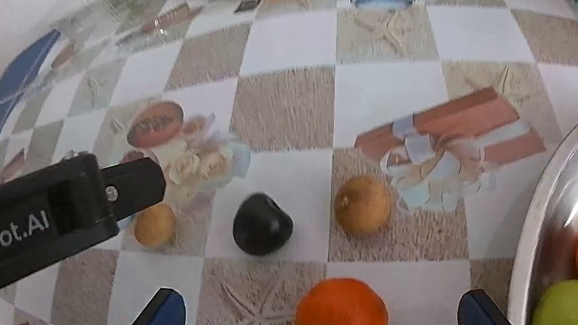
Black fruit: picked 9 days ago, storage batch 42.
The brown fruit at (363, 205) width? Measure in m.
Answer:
approximately 0.025 meters
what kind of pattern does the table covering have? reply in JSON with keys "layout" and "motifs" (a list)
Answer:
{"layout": "checkered", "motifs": ["starfish", "shells"]}
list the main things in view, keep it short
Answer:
Fruits, metal bowl or tray, patterned tablecloth, black robot parts
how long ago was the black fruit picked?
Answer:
The black fruit was picked 9 days ago.
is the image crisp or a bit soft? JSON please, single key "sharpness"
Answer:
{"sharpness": "a bit soft"}
